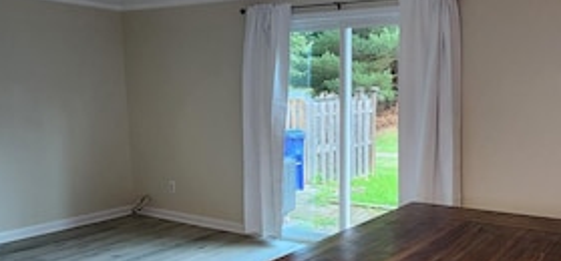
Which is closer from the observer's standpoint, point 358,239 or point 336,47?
point 358,239

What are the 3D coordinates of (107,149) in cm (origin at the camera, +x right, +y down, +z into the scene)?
(-172, 23, 576)

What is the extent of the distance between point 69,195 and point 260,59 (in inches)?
93.6

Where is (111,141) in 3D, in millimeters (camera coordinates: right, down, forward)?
(-1684, 143, 5788)

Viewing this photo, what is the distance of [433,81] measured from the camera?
3.61 m

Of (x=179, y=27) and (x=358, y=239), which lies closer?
(x=358, y=239)

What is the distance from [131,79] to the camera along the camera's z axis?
5.83 metres

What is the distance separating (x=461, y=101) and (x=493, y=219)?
150 centimetres

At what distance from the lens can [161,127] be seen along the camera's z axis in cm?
562

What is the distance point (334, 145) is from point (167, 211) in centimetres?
212

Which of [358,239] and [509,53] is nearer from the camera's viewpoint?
[358,239]

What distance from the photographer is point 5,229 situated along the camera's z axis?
502cm

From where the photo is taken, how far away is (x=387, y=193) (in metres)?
4.25

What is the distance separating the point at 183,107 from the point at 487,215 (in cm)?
367

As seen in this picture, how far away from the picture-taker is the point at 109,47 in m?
5.73

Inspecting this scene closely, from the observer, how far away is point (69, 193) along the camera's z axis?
17.9 feet

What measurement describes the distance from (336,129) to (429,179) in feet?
3.68

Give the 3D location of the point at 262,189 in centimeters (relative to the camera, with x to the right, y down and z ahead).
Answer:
(-13, 54, 475)

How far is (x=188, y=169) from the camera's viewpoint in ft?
17.9

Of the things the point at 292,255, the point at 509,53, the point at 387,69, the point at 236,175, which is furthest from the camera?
the point at 236,175

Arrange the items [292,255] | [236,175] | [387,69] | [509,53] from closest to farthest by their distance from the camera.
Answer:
[292,255] < [509,53] < [387,69] < [236,175]

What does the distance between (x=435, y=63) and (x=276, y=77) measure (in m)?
1.48

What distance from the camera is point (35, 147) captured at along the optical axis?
206 inches
